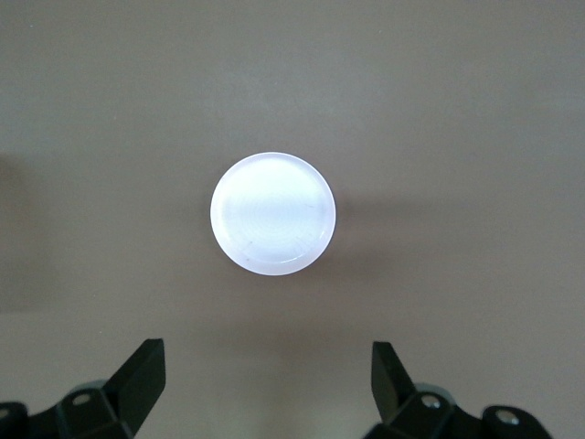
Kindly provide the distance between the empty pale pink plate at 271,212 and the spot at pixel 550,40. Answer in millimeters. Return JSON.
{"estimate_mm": 454}
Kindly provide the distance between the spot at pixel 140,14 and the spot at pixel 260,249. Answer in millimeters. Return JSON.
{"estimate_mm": 372}
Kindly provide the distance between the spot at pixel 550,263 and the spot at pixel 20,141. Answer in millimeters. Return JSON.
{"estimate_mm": 828}
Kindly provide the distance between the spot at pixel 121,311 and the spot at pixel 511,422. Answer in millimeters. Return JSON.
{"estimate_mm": 598}
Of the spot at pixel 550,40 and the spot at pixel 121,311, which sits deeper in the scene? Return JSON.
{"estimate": "spot at pixel 121,311"}
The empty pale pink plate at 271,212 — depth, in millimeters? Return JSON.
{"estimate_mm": 531}
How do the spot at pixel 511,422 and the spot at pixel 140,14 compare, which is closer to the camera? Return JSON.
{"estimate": "spot at pixel 511,422"}
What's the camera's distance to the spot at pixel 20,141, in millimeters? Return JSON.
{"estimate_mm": 524}
